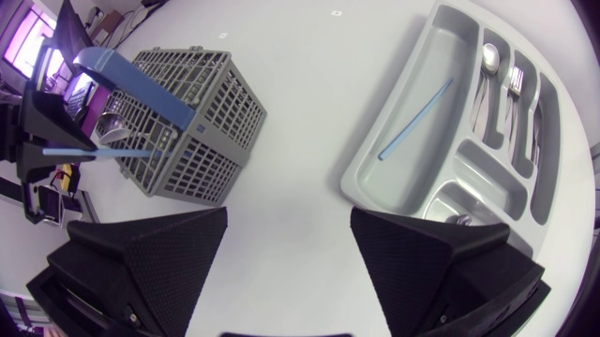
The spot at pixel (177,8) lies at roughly 54.1 centimeters from the camera.
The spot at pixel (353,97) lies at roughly 26.0 centimeters from the camera.
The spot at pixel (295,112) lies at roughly 27.4 centimeters from the camera.
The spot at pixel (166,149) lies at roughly 15.3 centimeters from the camera.
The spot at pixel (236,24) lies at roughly 38.1 centimeters from the camera.
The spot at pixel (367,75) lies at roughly 26.5 centimeters from the camera.
